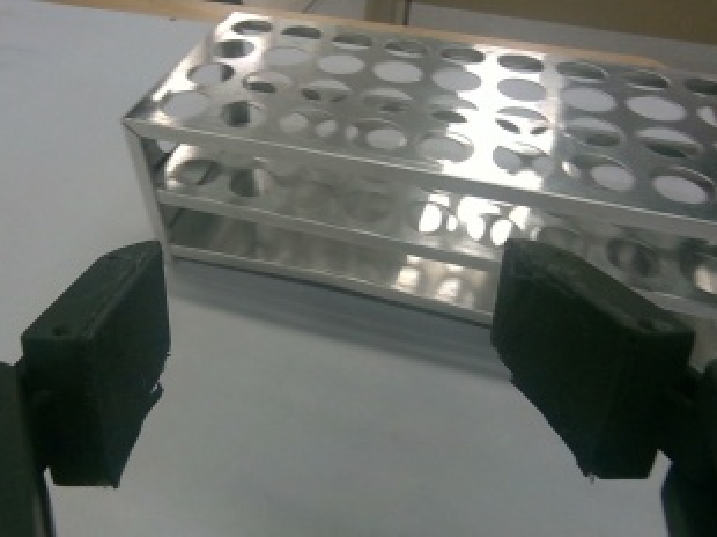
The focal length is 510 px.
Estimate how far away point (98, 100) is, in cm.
32.9
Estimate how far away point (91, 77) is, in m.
0.35
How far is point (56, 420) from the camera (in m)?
0.07
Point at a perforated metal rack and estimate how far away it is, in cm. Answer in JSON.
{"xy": [352, 153], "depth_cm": 16.1}
